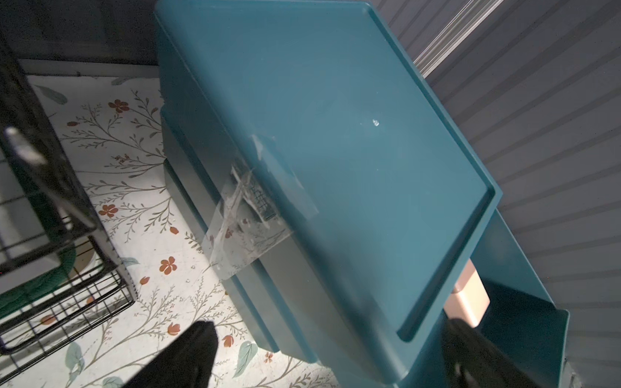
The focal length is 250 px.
**Question:** From the camera, how far is the surface at (x=357, y=199)?
(a) 13 cm (b) 6 cm (c) 3 cm
**Answer:** a

**Question:** Which is at a greater distance from the camera, the surface at (x=606, y=149) or the surface at (x=359, y=121)?
(a) the surface at (x=359, y=121) (b) the surface at (x=606, y=149)
**Answer:** b

**Question:** Depth of the surface at (x=73, y=370) from the viewer?
(a) 37 cm (b) 22 cm
**Answer:** b

